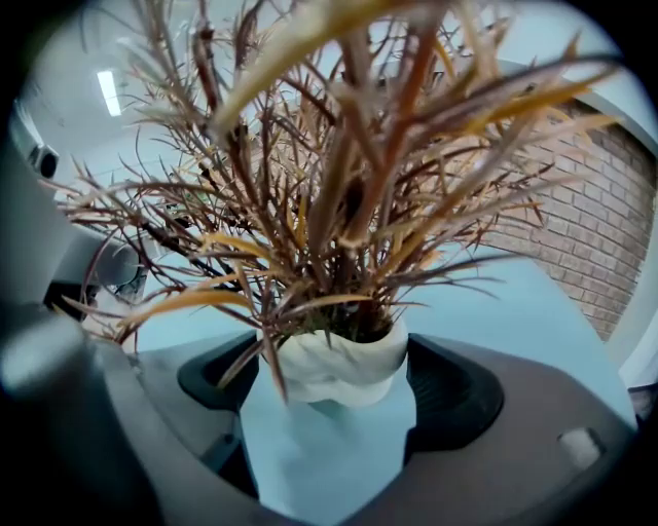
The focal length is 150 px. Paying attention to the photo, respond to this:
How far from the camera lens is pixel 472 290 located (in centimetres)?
20.8

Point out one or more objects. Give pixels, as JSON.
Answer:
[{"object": "white ribbed pot", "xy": [335, 369]}]
